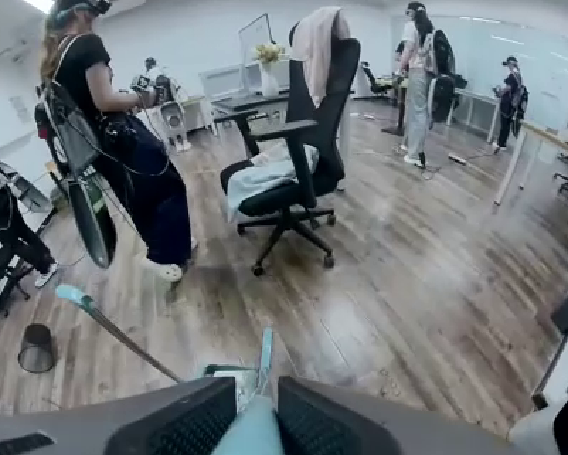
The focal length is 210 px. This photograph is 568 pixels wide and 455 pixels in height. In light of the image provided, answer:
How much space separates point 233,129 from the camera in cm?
404.3

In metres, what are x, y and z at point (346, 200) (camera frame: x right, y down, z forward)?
(0.483, -0.215, 1.682)

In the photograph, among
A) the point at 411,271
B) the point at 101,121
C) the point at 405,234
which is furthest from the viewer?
the point at 405,234

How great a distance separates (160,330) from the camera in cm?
92.4

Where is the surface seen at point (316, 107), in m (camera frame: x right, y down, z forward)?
(0.157, -0.564, 0.978)

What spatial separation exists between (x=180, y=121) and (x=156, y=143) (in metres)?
2.752

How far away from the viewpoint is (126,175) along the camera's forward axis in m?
0.816

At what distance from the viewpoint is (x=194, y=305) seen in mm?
1042

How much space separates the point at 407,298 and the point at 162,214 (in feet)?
4.323

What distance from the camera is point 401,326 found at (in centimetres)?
85.9

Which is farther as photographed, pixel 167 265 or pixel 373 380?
pixel 167 265

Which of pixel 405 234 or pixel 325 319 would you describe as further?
pixel 405 234

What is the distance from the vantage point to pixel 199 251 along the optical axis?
1381mm

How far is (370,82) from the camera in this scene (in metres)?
5.257

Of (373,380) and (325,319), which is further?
(325,319)

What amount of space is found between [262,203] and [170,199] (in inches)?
20.06

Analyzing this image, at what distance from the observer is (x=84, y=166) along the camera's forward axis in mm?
652

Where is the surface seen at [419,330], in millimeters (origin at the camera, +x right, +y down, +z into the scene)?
(636, 441, 832)

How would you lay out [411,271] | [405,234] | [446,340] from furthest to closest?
[405,234] > [411,271] > [446,340]

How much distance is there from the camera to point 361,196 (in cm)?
172.0

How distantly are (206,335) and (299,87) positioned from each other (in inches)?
52.17

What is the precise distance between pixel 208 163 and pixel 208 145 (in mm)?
892

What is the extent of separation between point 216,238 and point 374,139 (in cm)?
253.2
